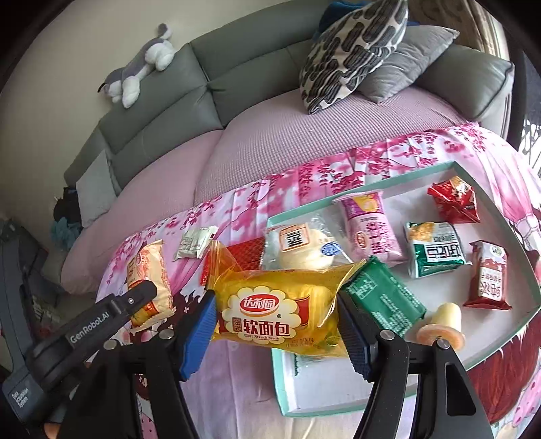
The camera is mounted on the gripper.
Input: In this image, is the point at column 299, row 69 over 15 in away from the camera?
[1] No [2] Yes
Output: 2
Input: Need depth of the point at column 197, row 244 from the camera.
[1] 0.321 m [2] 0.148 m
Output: 1
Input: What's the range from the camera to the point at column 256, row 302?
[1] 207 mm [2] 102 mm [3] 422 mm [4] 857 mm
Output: 2
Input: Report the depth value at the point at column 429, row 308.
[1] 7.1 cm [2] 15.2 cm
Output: 2
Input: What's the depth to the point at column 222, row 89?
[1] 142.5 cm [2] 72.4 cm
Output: 2
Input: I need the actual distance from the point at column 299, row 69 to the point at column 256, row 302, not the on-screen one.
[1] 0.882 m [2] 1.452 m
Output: 1
